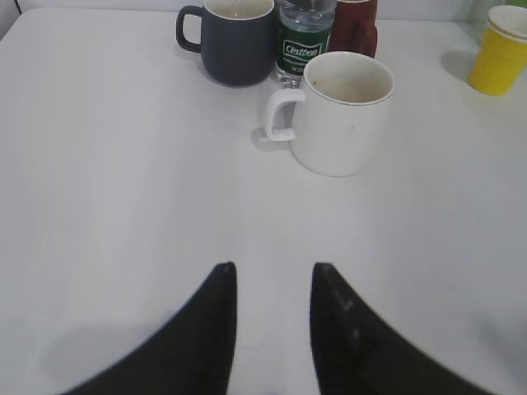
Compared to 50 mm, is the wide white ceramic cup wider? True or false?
True
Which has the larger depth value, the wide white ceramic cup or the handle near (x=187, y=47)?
The handle
